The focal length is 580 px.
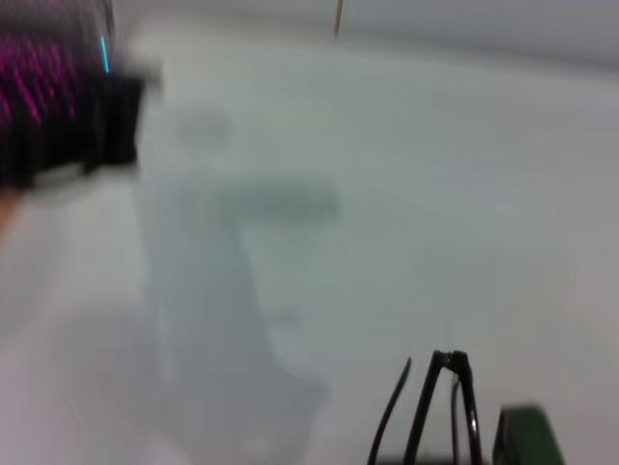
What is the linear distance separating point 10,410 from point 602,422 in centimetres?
33.2

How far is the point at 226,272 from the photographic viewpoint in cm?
39.7

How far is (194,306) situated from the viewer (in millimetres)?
370

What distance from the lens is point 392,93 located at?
598 millimetres

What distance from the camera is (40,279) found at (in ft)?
1.218

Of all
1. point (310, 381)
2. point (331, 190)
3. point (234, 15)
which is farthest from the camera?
point (234, 15)

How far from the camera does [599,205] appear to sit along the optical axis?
51.8cm

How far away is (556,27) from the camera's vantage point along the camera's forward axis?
26.73 inches

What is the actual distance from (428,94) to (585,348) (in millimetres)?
311

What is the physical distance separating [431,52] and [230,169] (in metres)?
0.311

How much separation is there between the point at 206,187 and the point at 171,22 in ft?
0.853

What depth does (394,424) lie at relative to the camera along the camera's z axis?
33.0 cm

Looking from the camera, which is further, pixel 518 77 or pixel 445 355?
pixel 518 77

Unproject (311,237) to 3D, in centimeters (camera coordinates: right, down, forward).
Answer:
(-0.3, 0.3, 43.7)

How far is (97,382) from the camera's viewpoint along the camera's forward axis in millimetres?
323

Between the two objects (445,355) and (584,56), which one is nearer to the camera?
(445,355)

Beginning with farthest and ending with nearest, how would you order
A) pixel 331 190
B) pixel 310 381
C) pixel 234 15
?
1. pixel 234 15
2. pixel 331 190
3. pixel 310 381

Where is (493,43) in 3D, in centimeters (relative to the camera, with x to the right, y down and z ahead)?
(20.7, -22.2, 68.8)

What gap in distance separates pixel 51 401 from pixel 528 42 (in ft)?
2.045

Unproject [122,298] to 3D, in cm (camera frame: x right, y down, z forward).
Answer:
(-12.1, 4.1, 36.8)

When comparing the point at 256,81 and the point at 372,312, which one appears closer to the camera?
the point at 372,312

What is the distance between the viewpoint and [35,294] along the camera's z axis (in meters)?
0.362

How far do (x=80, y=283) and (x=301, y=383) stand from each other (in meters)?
0.154
